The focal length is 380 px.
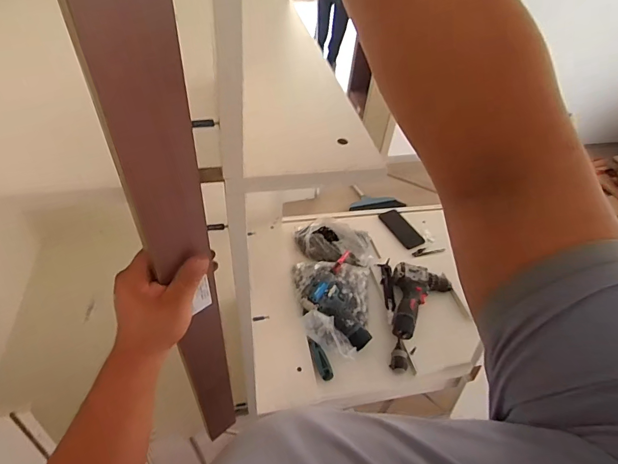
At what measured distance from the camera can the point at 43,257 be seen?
3.196 feet

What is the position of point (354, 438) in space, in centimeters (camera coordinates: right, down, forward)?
(4.2, 19.0, 34.8)

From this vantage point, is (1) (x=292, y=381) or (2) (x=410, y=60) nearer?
(2) (x=410, y=60)

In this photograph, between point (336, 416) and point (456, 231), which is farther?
point (336, 416)

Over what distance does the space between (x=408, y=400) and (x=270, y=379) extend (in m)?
0.503

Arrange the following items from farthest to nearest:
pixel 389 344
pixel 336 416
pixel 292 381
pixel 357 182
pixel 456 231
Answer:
pixel 357 182
pixel 389 344
pixel 292 381
pixel 336 416
pixel 456 231

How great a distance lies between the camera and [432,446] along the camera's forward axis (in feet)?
0.944

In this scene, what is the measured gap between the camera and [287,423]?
45.9cm

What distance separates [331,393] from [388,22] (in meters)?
0.829

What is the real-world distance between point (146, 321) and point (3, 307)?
765 mm

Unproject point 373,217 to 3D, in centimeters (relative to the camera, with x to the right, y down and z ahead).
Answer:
(22.1, -4.7, 128.8)

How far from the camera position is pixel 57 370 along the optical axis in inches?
38.18

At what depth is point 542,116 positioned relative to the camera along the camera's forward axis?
237 mm

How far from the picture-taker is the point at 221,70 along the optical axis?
0.889 feet

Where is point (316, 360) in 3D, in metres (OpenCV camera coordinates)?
(0.019, 0.311, 0.917)

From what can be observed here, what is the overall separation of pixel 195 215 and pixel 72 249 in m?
0.865

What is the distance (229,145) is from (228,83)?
2.17 inches

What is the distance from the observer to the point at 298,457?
0.360 m

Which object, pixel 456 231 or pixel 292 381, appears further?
pixel 292 381

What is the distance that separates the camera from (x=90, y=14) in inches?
8.30

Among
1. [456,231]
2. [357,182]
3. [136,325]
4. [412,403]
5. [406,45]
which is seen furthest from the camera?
[357,182]

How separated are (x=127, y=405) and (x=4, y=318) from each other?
2.377 ft

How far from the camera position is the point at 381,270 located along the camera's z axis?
1117 mm
